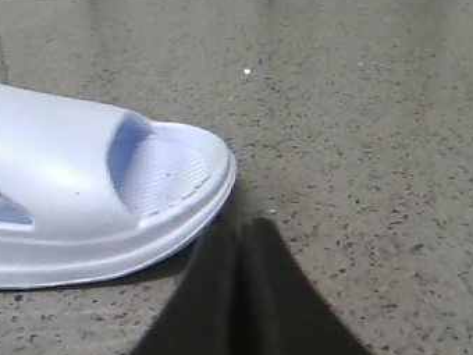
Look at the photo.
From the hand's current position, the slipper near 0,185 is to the left.
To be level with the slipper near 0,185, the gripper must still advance 12 cm.
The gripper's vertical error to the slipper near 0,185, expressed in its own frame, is 5 cm down.
